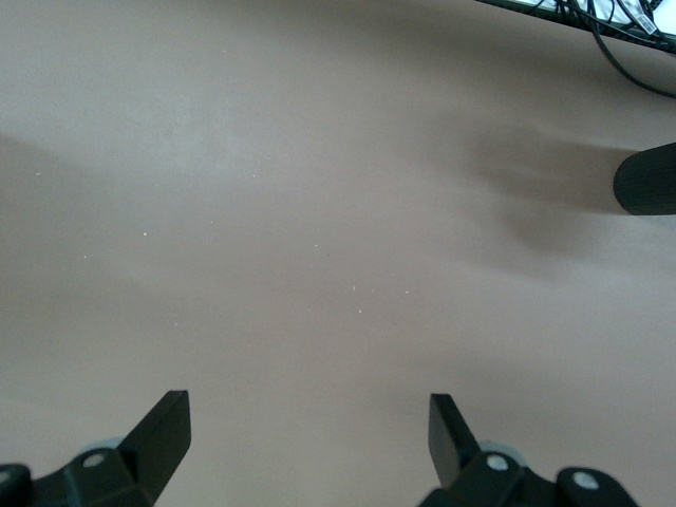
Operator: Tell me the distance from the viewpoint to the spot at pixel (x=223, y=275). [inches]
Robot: I'd say 24.8 inches.
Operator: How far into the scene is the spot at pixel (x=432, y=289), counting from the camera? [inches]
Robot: Around 24.6 inches.
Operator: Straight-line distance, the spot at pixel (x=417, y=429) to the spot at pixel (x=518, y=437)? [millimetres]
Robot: About 158 millimetres.
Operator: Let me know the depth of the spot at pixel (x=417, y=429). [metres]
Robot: 0.637 metres from the camera.
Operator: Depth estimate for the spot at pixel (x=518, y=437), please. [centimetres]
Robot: Around 63.5 centimetres.
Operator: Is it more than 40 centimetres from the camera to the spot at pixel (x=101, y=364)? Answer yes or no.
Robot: Yes
